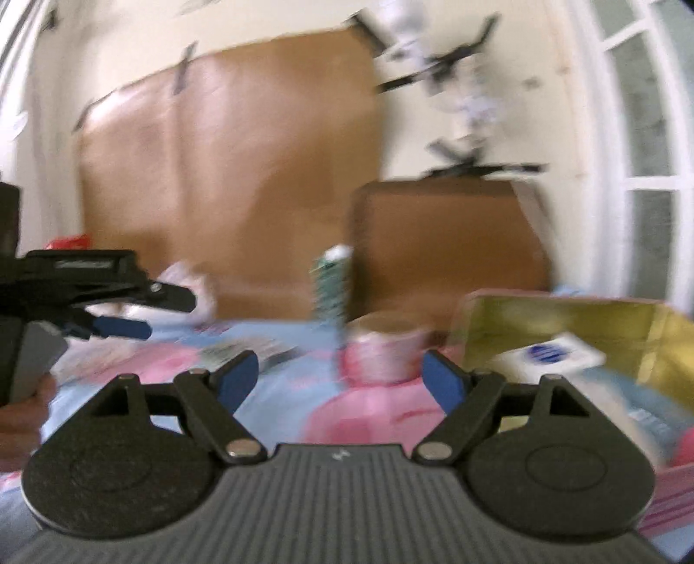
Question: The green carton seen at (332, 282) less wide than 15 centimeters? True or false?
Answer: True

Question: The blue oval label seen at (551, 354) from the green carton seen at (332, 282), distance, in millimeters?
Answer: Just about 331 millimeters.

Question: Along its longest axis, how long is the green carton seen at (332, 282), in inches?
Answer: Approximately 4.6 inches.

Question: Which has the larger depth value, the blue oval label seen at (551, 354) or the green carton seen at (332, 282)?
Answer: The more distant is the green carton.

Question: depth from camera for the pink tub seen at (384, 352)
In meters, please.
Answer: Around 0.315 meters.

